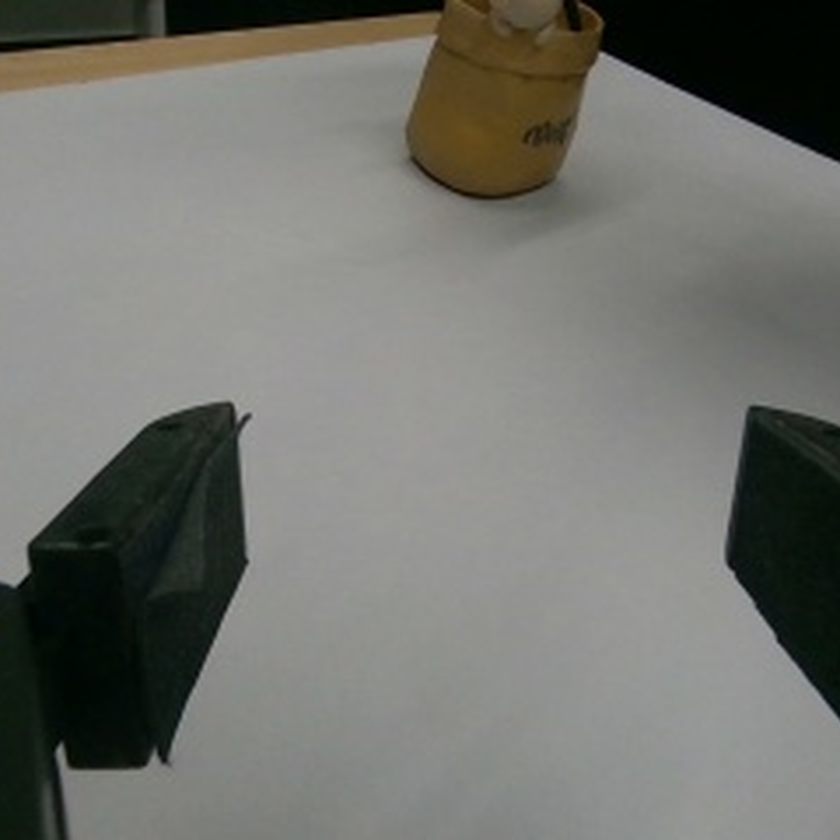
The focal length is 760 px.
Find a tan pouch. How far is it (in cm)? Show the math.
Location: (491, 120)
Edge pixels: (424, 69), (575, 114)
Size in pixels = sqrt((575 - 424)^2 + (114 - 69)^2) = 158 px
True size ≈ 7.4 cm
Distance = focal length * true size / size in pixels = 760 * 7.4 / 158 = 35.6 cm
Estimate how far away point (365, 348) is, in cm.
27.4
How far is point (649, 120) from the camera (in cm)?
50.3
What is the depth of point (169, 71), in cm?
42.3
